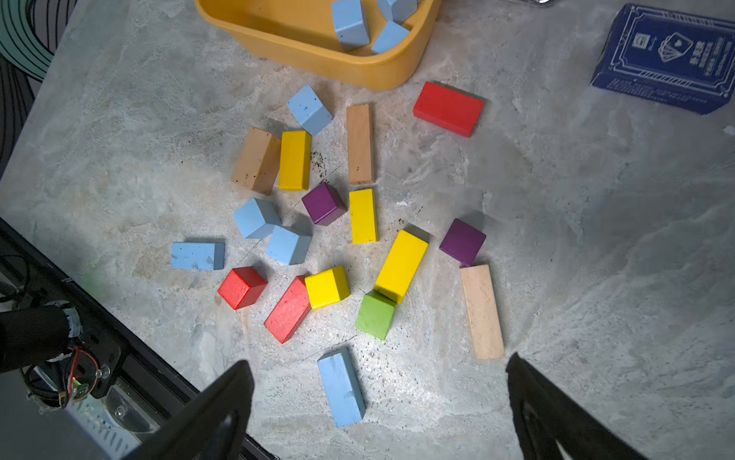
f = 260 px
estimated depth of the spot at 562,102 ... 0.238 m
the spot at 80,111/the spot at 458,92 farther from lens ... the spot at 80,111
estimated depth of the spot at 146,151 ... 0.341 m
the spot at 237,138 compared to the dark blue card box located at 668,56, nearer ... the dark blue card box located at 668,56
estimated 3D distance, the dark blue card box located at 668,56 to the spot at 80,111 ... 0.682 m
